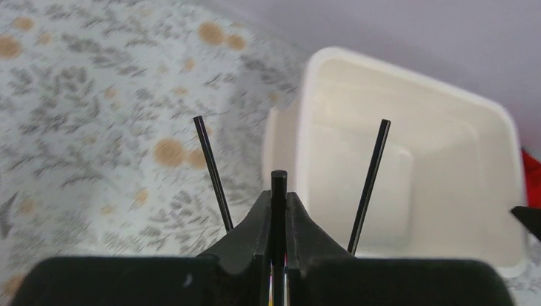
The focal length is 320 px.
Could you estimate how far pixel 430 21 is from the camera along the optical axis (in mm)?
455

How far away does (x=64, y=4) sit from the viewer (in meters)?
0.427

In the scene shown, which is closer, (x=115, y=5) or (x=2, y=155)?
(x=2, y=155)

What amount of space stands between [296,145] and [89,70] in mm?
297

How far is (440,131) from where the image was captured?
0.502 metres

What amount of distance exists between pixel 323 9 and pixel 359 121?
7.33 inches

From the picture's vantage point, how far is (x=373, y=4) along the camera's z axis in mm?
454

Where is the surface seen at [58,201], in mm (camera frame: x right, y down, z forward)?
(-243, 55, 373)

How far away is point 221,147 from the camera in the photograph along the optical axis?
466mm

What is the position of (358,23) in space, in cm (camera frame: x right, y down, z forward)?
(13.8, -20.3, 49.2)

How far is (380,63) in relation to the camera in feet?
1.243

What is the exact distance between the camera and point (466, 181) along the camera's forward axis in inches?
18.40

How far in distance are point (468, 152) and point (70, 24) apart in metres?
0.588

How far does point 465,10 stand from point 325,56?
0.237 metres

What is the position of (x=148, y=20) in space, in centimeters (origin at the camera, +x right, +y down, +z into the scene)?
(-17.6, -19.2, 46.8)

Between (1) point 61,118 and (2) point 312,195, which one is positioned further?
(2) point 312,195

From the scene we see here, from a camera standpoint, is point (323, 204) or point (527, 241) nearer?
point (527, 241)

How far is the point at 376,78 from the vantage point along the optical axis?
15.59 inches

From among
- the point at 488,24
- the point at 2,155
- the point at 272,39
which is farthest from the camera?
the point at 272,39

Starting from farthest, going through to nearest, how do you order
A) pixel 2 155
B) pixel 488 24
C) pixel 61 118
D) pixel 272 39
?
1. pixel 272 39
2. pixel 488 24
3. pixel 61 118
4. pixel 2 155

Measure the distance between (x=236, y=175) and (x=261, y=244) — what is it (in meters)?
0.382

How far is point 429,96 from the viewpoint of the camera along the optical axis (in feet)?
1.401

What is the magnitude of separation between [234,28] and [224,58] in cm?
5.9
